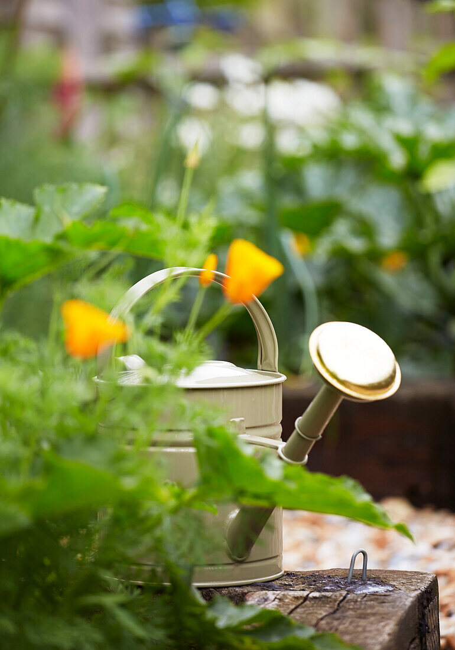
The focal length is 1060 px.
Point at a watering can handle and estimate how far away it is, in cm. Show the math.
Position in the image: (218, 278)
Opposite edges: (123, 296), (274, 332)
Span in the image = √((274 - 123)² + (332 - 296)²) = 155 px
Physical span ≈ 16.9 cm
Depth = focal length × physical span / span in the image = 1060 × 16.9 / 155 = 115.6 cm
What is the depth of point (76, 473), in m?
0.793
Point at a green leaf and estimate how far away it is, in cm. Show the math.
Position in the image: (280, 483)
Opposite edges: (199, 456), (411, 536)
Span in the image = √((411 - 199)² + (536 - 456)²) = 227 px
Physical span ≈ 18.9 cm
Depth = focal length × physical span / span in the image = 1060 × 18.9 / 227 = 88.3 cm
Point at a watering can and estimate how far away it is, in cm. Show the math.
Position in the image: (261, 423)
Opposite edges: (204, 584), (324, 324)
Span in the image = √((324 - 204)² + (584 - 324)²) = 286 px
Physical span ≈ 28.9 cm
Depth = focal length × physical span / span in the image = 1060 × 28.9 / 286 = 107.1 cm
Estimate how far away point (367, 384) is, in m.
0.994
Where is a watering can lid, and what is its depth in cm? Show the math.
Position in the image: (201, 375)
Opposite edges: (96, 379), (285, 379)
Span in the image = 285 - 96 = 189 px
Physical span ≈ 19.6 cm
Depth = focal length × physical span / span in the image = 1060 × 19.6 / 189 = 109.9 cm
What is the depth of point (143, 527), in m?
0.901
